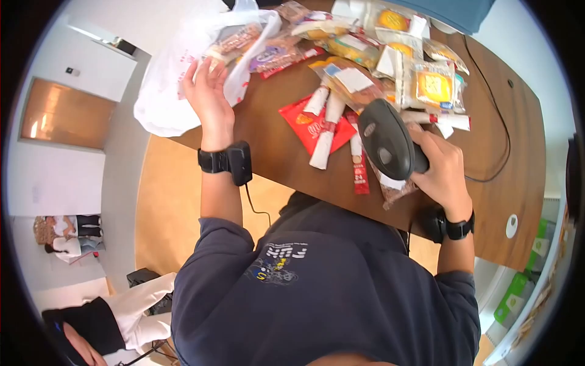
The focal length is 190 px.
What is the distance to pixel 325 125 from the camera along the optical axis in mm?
312

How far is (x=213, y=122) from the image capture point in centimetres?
25.1

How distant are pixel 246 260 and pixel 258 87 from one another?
0.342 meters

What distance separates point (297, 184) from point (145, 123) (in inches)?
16.12

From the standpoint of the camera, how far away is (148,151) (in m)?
1.346

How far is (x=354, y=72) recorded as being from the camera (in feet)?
0.919

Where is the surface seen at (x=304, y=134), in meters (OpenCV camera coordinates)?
(0.018, -0.082, 0.326)

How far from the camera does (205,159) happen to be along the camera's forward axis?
0.873ft

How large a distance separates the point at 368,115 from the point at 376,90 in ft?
0.346

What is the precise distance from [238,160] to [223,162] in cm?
3.1

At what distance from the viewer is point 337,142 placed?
32.2 centimetres

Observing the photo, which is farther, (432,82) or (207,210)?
(207,210)

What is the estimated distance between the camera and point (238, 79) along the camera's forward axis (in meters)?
0.324

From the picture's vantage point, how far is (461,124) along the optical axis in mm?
193

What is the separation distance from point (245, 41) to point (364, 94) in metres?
0.303

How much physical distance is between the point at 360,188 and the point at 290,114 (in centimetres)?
18.6

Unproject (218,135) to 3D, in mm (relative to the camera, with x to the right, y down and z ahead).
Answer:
(-113, -67, 259)

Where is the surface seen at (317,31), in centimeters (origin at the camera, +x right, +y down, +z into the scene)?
(4.7, -30.8, 29.6)

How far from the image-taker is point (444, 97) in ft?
0.673
